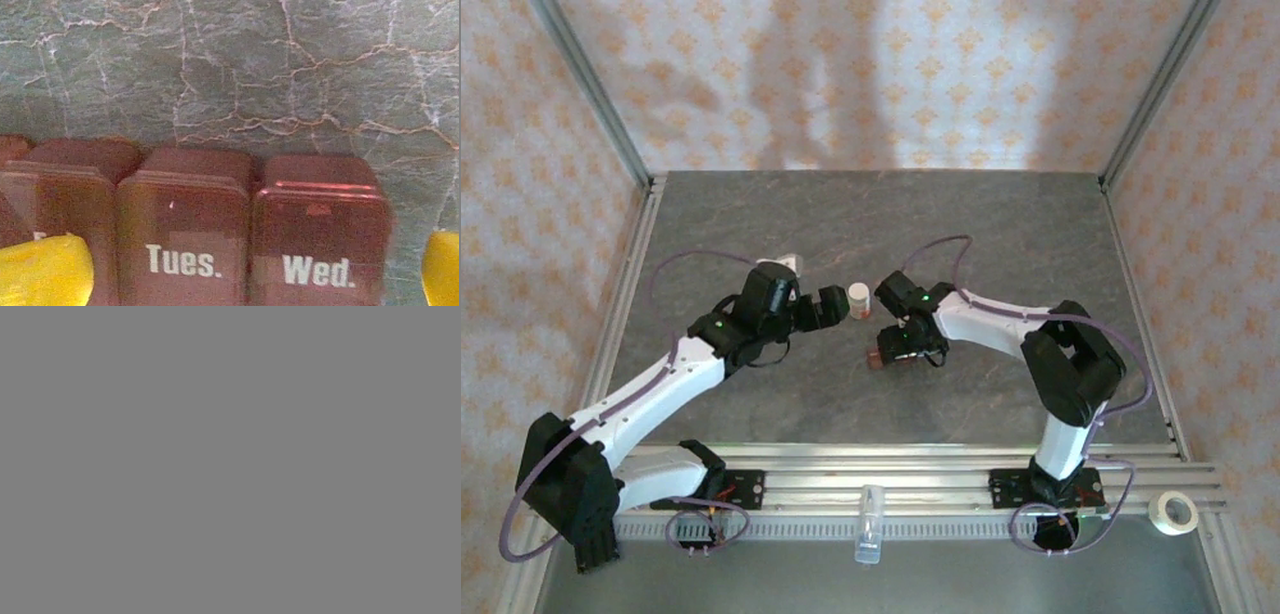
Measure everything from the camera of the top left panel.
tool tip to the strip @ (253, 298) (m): 0.009
